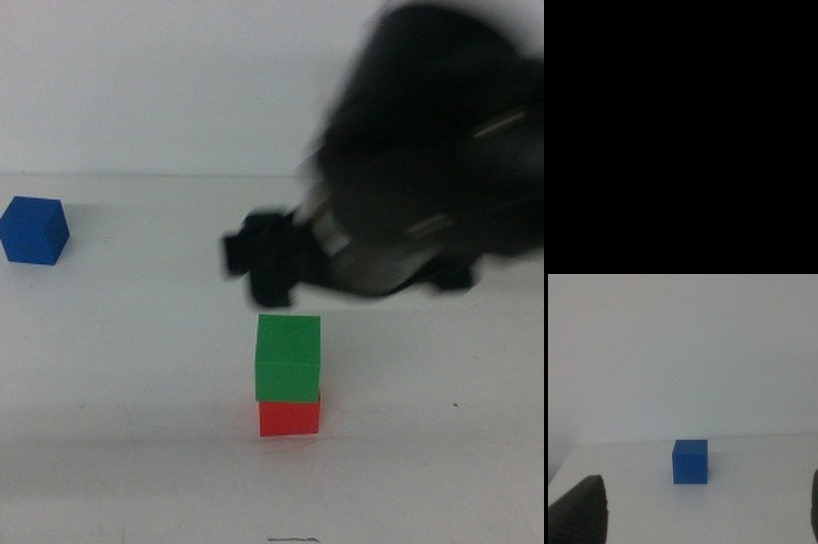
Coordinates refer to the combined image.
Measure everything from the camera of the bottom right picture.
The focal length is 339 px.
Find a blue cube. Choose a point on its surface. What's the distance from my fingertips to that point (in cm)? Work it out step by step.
Where the fingertips would meet: pixel (711, 497), depth ≈ 11.9 cm
Blue cube: pixel (690, 461), depth ≈ 50.1 cm
Ahead = object depth - fingertip depth = 50.1 - 11.9 = 38.2 cm
Right of the fingertips ≈ -1.8 cm
Down from the fingertips ≈ 4.6 cm
Straight-line distance = √(ahead² + right² + down²) = √(38.2² + (-1.8)² + 4.6²) = 38.5 cm
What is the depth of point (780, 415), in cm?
66.2
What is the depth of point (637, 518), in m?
0.449
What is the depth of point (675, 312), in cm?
59.1
